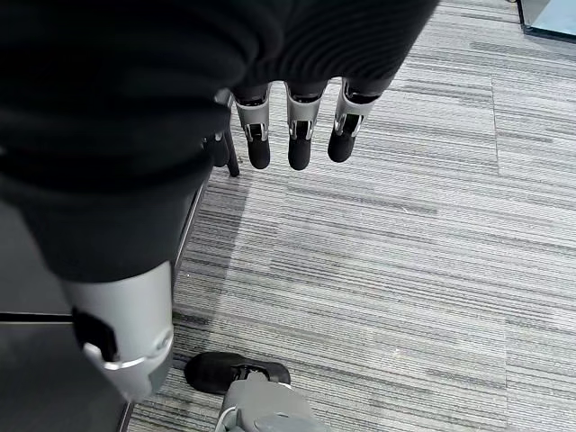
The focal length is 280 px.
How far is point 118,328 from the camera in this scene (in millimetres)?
78

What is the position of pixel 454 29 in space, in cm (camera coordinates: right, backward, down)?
(51.5, -81.2, -57.1)

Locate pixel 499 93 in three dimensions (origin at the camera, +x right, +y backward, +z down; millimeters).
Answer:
(574, -726, -348)

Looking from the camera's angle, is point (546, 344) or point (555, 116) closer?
point (546, 344)

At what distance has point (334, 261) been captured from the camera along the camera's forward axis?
595mm

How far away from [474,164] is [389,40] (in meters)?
0.732

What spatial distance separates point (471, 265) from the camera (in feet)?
1.896

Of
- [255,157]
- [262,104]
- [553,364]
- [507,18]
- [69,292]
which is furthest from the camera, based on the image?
[507,18]

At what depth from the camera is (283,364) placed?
1.756 feet

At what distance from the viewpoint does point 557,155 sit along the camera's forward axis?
2.176ft

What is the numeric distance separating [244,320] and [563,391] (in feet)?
1.959

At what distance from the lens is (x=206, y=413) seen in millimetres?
518

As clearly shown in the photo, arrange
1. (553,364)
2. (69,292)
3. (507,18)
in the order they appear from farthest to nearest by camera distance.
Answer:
(507,18)
(553,364)
(69,292)

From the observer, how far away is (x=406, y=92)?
74.3 cm

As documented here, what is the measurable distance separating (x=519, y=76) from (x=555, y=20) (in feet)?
0.605

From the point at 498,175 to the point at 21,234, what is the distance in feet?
2.676

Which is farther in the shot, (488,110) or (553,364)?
(488,110)

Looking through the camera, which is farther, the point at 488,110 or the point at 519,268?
the point at 488,110

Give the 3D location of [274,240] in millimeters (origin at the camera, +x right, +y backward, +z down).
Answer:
(0, -617, 24)

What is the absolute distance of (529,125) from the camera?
0.689 meters

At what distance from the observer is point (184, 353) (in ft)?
1.803

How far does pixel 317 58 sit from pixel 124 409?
366 millimetres

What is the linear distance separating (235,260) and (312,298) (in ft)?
0.588
